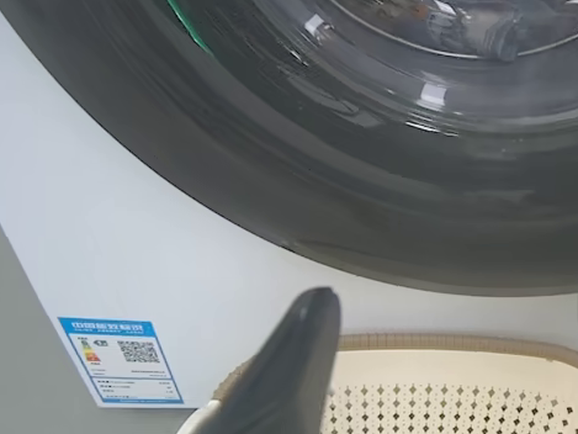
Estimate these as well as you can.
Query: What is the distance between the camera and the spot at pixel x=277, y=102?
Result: Maybe 30.8 cm.
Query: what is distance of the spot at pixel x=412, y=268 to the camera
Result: Maybe 34.0 cm.
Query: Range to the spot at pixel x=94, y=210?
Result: Somewhere near 39.8 cm.
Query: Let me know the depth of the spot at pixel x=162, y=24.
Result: Looks like 29.3 cm.
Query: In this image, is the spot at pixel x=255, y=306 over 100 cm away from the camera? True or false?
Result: False.
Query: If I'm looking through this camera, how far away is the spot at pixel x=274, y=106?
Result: 30.8 cm, roughly.
